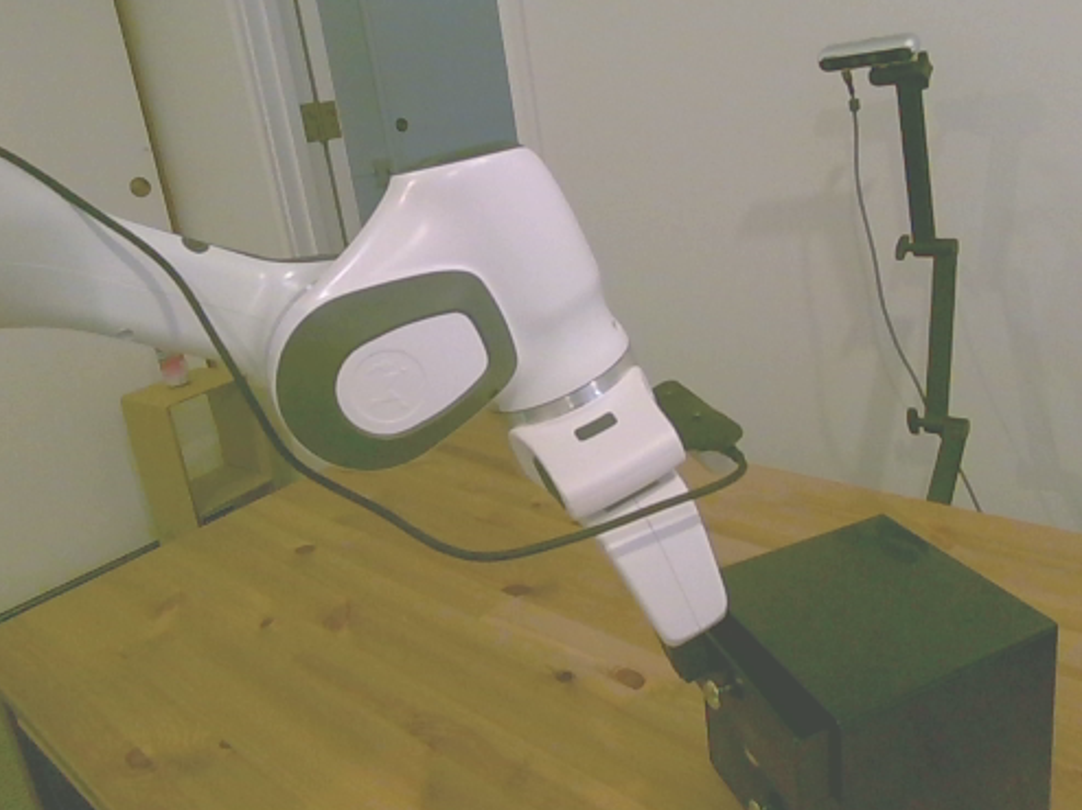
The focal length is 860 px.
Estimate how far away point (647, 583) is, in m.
0.400
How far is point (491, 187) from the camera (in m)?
0.409
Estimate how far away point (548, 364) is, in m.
0.430
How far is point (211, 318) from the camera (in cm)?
46.4
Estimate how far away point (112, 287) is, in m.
0.435
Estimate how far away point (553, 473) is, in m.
0.412
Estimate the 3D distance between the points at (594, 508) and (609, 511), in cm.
1.1
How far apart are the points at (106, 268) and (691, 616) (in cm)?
33.7
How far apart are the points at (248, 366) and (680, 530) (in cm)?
25.6
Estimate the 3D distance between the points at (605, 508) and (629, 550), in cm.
2.2
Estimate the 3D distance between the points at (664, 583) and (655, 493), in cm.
4.1
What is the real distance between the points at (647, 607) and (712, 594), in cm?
3.3
